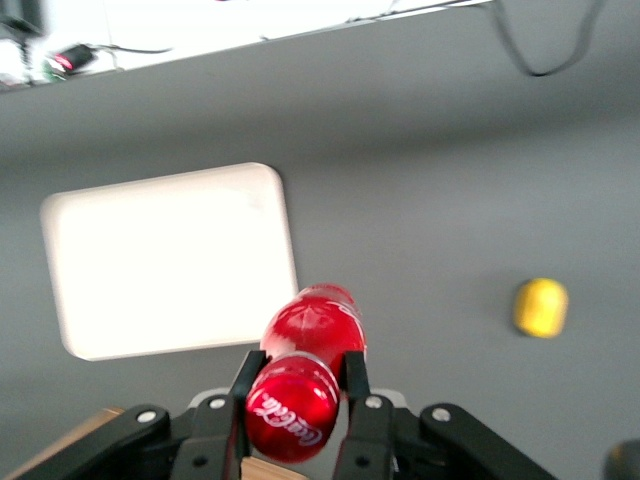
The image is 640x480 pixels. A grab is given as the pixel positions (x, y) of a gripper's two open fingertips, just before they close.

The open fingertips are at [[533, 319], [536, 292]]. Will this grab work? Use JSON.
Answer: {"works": false, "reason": "too_narrow"}

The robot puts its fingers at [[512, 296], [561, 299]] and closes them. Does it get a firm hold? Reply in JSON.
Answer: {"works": true}

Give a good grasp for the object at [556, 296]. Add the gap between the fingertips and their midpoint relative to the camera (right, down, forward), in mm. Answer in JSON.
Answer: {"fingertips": [[532, 336], [537, 274]], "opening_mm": 90, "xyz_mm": [301, 94, 548]}

